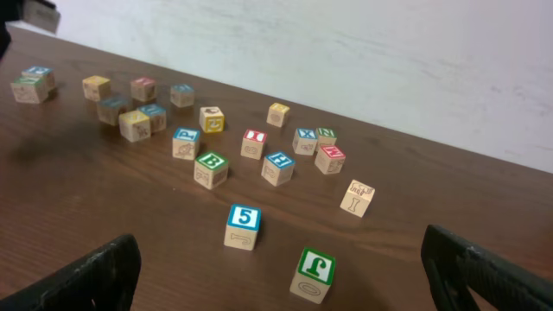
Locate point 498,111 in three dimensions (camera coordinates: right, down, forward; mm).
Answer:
(427, -80, 527)

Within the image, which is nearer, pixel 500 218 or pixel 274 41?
pixel 500 218

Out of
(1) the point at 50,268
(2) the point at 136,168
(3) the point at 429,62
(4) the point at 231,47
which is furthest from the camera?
(4) the point at 231,47

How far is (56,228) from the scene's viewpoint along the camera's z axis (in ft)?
0.85

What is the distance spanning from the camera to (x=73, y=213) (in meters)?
0.28

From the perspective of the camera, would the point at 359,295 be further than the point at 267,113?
No

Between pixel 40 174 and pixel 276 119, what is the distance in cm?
33.6

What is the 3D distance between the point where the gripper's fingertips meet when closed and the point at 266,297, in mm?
174

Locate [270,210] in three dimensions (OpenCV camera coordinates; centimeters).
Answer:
(-0.4, 6.6, 33.1)

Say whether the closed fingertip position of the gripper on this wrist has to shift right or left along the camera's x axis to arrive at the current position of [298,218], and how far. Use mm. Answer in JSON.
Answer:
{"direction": "right", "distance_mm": 29}

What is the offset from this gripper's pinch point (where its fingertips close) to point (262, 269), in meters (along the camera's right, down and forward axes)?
(-0.010, 0.075, 0.169)

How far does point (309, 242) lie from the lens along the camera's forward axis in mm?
303

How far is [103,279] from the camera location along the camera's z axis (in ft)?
0.25

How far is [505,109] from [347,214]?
16.43 inches

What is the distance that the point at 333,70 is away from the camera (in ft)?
1.83

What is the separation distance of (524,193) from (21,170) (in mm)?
730

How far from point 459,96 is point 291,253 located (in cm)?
46.5

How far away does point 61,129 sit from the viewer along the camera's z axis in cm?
38.2

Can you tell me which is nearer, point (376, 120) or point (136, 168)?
point (136, 168)

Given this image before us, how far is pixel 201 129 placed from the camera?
44.7cm

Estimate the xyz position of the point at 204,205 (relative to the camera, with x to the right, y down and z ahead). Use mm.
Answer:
(-78, 58, 318)

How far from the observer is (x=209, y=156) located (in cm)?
34.2

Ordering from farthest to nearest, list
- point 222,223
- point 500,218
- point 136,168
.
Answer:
1. point 500,218
2. point 136,168
3. point 222,223

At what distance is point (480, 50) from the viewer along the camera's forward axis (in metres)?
0.48

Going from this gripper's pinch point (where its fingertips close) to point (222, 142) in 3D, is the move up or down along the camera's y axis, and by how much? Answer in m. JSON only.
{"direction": "up", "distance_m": 0.053}

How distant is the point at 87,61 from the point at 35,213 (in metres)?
0.44

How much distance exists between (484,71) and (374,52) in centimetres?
19.6
